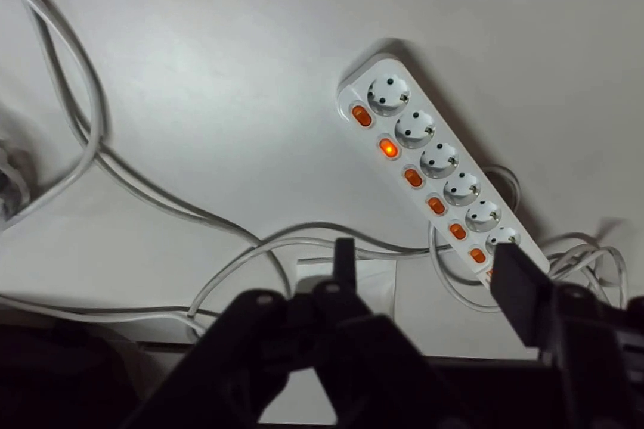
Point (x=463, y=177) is 3cm above the work surface.
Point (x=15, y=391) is 9cm above the work surface.
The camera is 44cm above the work surface.
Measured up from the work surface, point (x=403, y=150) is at 4cm.
